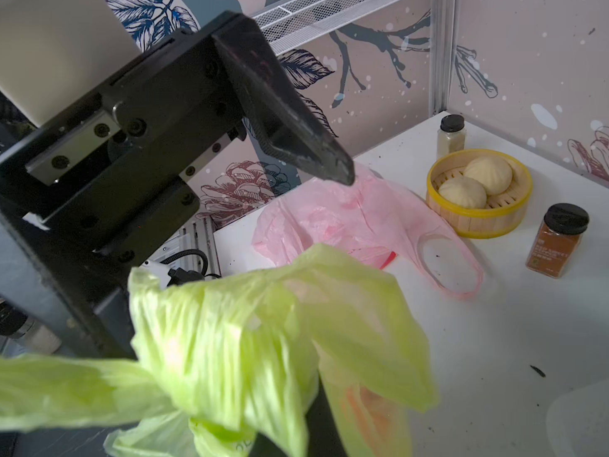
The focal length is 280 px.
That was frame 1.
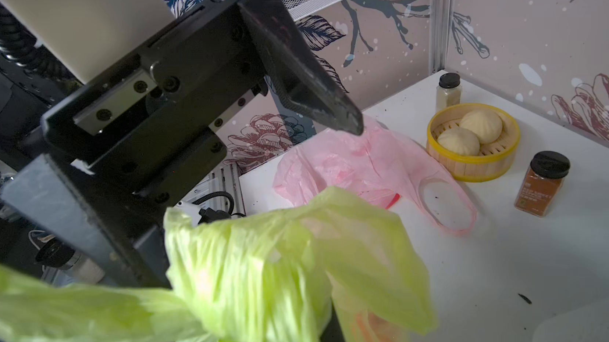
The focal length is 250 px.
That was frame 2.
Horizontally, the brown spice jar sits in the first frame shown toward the right.
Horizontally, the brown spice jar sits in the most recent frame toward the right.
